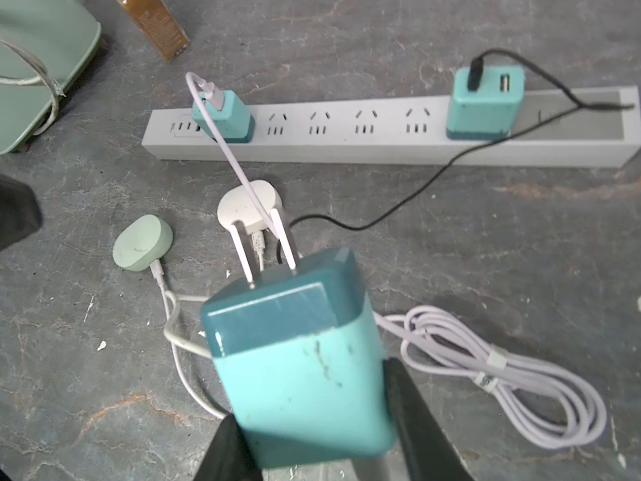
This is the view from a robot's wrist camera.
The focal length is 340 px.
the depth move for the teal charger plug to reach the white power strip, relative to the camera, is farther
Sliding the teal charger plug over to the headset would move it in the image in this vertical direction: up.
the depth move for the headset to reach the teal charger plug, relative to the camera, is closer
The headset sits, compared with the white power strip, to the left in the photo.
Toward the white power strip, the teal charger plug must move in the image in this vertical direction: up.
